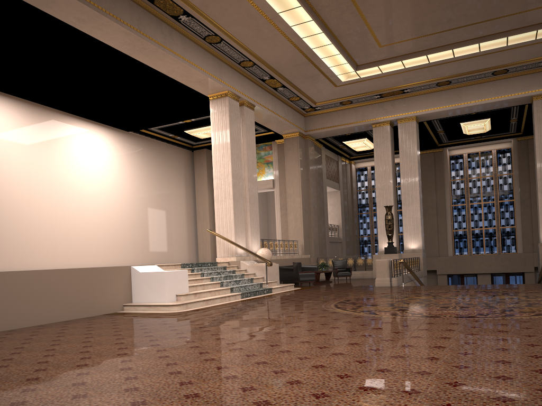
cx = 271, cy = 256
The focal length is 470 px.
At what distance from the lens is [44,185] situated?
15.1m

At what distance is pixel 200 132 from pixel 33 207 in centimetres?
735

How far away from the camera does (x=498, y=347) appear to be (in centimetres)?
450

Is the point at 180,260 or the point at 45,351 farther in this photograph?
the point at 180,260

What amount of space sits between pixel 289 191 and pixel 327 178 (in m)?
3.91

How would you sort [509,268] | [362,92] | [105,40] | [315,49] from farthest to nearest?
[509,268], [362,92], [315,49], [105,40]

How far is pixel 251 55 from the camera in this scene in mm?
14246

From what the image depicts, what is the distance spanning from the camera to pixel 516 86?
16.7 metres

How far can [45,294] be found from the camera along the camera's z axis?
8.31 meters

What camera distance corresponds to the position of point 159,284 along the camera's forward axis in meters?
9.93

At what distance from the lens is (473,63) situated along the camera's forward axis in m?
15.9

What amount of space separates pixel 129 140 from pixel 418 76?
37.1 ft

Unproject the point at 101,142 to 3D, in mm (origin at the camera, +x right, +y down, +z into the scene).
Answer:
(-6314, -4242, 17411)

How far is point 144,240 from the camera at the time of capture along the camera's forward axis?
63.1 ft

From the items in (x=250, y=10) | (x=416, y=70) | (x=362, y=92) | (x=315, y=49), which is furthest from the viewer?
(x=362, y=92)

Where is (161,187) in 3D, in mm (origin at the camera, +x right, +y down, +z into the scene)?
(-4793, -3018, 20352)

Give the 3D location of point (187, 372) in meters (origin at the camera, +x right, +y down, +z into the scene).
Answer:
(-0.73, 1.02, 4.08)

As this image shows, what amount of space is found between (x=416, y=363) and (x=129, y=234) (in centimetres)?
1611

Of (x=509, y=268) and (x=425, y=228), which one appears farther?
(x=425, y=228)

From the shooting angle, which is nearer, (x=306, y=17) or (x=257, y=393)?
(x=257, y=393)

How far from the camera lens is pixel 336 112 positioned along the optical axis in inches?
776

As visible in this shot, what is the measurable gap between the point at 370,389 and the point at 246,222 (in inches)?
499

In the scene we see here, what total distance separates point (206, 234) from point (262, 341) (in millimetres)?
16994
